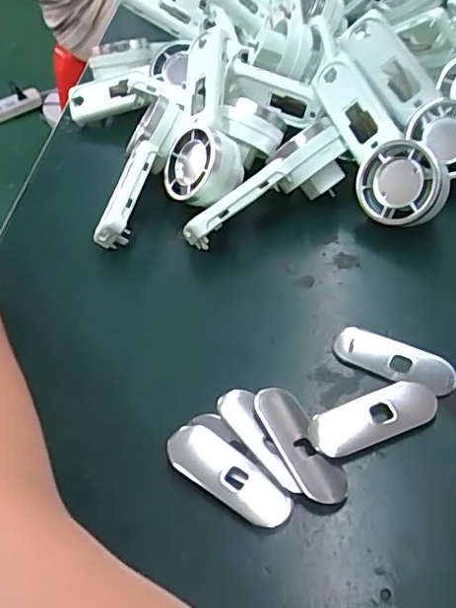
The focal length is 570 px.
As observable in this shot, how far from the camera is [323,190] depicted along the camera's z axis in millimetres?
290

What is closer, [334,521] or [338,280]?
[334,521]

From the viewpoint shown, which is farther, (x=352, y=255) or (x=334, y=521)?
(x=352, y=255)

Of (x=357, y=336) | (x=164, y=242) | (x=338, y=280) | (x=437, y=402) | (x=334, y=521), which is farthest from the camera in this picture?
(x=164, y=242)

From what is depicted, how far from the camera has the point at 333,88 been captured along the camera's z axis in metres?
0.290

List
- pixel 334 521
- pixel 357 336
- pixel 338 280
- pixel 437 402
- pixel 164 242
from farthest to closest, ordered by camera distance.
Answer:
1. pixel 164 242
2. pixel 338 280
3. pixel 357 336
4. pixel 437 402
5. pixel 334 521

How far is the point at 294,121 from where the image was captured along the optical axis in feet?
1.036

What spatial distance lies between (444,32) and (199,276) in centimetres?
17.3

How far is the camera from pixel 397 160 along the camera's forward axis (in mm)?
271

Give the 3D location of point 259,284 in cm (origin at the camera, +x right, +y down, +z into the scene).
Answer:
(1.5, -0.9, 27.4)

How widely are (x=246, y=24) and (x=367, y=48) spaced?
9.9cm

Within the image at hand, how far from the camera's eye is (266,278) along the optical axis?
0.277 meters

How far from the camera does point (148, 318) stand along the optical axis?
0.266 m

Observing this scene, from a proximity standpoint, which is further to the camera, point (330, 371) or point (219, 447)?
point (330, 371)

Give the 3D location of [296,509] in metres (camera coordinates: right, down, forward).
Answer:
(0.024, 0.072, 0.203)

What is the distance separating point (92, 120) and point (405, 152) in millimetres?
199

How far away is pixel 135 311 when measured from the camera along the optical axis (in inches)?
10.61

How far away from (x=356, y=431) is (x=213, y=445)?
5.4 cm

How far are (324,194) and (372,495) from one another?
15.6cm

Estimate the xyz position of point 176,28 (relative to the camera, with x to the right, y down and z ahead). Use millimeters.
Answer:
(-32, -175, 360)

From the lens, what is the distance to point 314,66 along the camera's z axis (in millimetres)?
321

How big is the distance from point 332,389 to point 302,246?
0.086 m

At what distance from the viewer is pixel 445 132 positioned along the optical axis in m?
0.287
